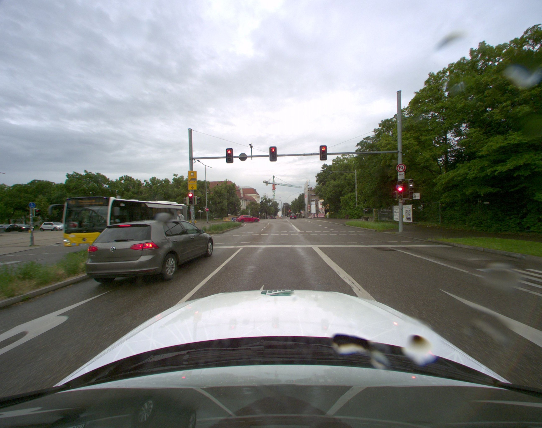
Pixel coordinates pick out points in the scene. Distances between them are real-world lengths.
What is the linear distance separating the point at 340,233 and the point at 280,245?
6670 millimetres

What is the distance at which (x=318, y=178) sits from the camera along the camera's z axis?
54.4 meters

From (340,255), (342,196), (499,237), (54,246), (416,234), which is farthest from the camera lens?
(342,196)

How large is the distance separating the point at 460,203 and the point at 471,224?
1.60 meters

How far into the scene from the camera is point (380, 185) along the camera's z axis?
26.1 m

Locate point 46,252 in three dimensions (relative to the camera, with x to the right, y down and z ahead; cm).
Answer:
(-1311, 225, 1166)

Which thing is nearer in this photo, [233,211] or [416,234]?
[416,234]

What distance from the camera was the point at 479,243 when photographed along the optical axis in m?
8.47

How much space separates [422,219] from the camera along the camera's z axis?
825 inches

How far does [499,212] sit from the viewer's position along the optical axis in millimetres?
11959

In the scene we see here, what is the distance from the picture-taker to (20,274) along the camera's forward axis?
4792 millimetres

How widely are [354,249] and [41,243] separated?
23419mm

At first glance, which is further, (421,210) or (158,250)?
(421,210)

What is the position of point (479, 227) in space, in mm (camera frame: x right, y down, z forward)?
(13104, 896, 12960)

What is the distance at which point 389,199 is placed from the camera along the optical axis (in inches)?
917

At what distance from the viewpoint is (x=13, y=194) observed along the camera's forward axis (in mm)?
47635

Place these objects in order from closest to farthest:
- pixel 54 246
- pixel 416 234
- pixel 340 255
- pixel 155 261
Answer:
pixel 155 261 < pixel 340 255 < pixel 416 234 < pixel 54 246

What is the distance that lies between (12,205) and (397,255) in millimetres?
75084

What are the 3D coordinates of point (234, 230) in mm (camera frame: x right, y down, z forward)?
(-3818, 1685, 19241)

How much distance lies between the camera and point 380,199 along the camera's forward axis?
26.1 meters

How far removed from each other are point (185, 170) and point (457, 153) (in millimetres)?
20974

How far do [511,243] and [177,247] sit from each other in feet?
40.7

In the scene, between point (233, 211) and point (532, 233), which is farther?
point (233, 211)
